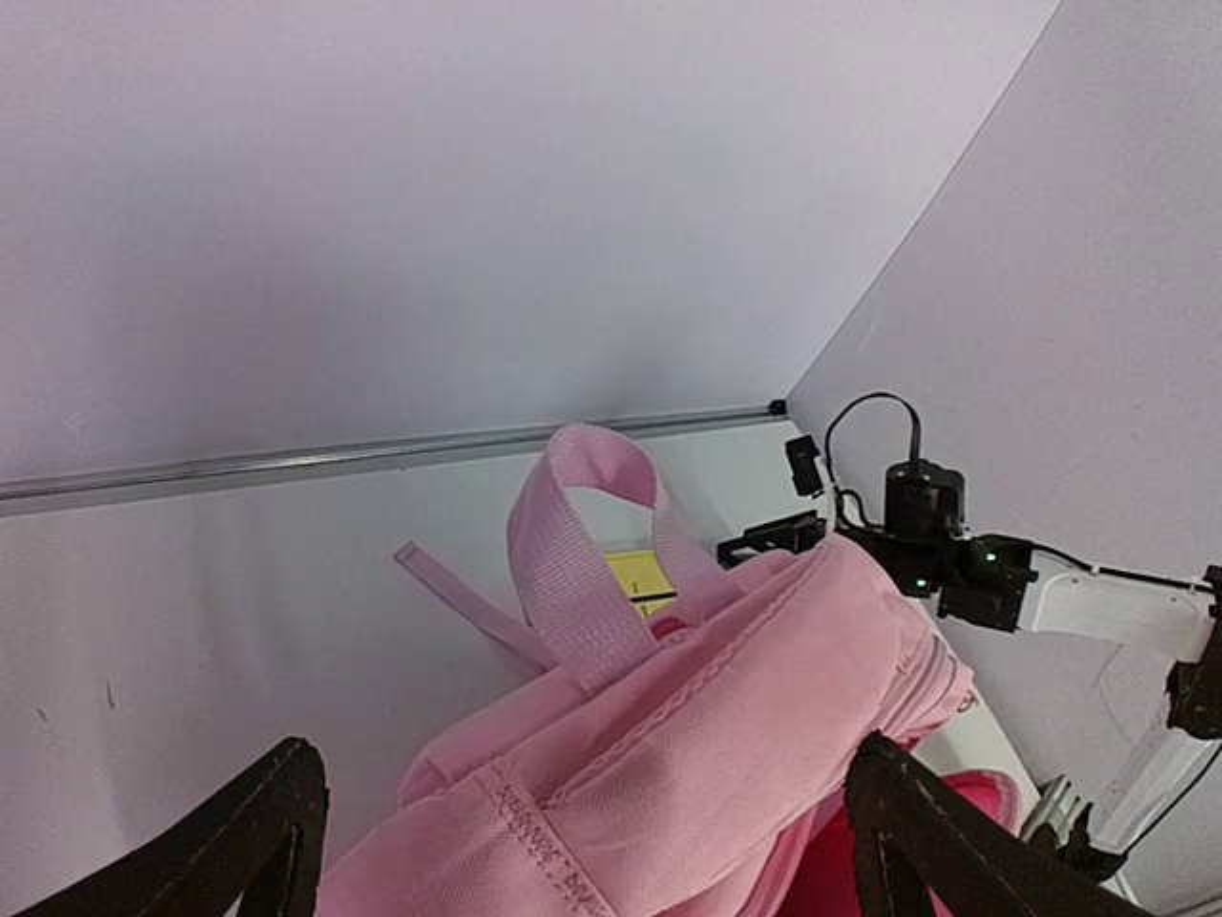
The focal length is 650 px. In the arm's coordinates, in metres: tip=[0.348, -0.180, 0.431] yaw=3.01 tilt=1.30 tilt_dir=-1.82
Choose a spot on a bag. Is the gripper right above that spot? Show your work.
Bag: pixel (659, 774)
Spot straight below the gripper: (519, 829)
Offset right in the image ≈ 0.026 m
Offset up in the image ≈ 0.011 m
Image right, in the arm's axes = (cos(yaw), sin(yaw)) = (cos(3.01), sin(3.01)) = (-0.991, 0.131)
Image up, in the arm's axes = (-sin(yaw), cos(yaw)) = (-0.131, -0.991)
Move = offset right × image right + offset up × image up = 0.026 × (-0.991, 0.131) + 0.011 × (-0.131, -0.991) = (-0.027, -0.007) m
New position = tip + move = (0.348, -0.180) + (-0.027, -0.007) = (0.321, -0.187) m
Distance to move = √((-0.027)² + (-0.007)²) = 0.028 m
Lined up (within 0.02 m)? 0.028 ≥ 0.02, so no
